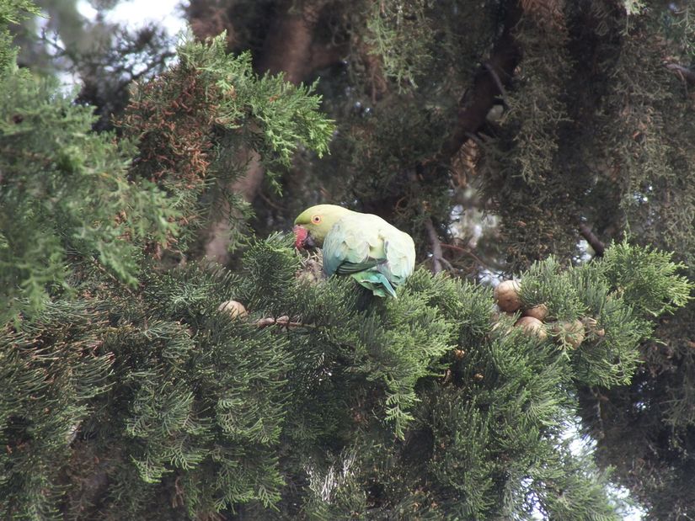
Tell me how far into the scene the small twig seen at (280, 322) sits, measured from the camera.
roughly 1.46 meters
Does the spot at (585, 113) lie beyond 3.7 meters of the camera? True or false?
false
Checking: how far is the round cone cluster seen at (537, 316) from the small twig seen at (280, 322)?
roughly 0.32 meters
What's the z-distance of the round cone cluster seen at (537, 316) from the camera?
roughly 1.52 meters
